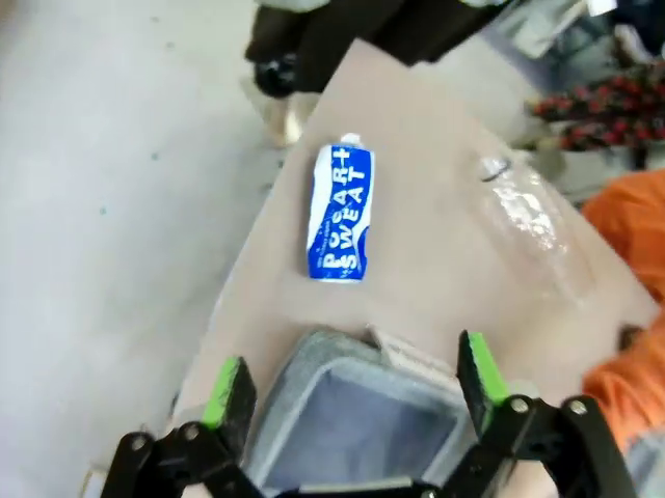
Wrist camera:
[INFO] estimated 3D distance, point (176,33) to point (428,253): 48.1in.
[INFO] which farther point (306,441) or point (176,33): Point (176,33).
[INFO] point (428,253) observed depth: 16.4in.
